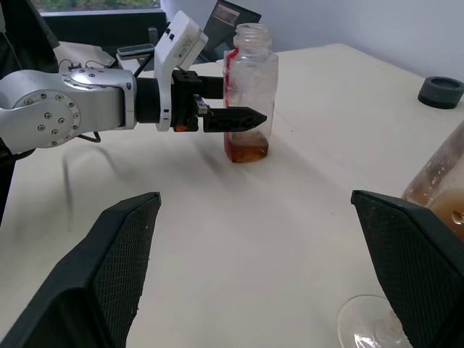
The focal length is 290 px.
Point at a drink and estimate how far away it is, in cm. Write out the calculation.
Pixel: (249, 146)
Opposite edges: (225, 148), (268, 146)
Size in the image = √((268 − 225)² + (148 − 146)²) = 43 px
Real size ≈ 5.9 cm
Depth = focal length × real size / size in the image = 290 × 5.9 / 43 = 39.8 cm
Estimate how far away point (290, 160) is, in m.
0.397
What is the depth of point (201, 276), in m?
0.261
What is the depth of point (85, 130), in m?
0.294
